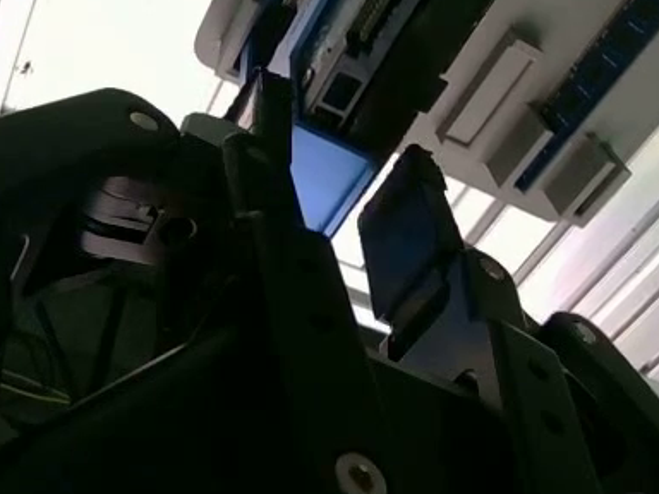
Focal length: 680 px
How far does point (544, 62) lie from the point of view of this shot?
approximately 30.0 centimeters
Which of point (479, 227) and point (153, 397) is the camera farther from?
point (479, 227)
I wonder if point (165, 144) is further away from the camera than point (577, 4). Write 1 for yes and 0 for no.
0
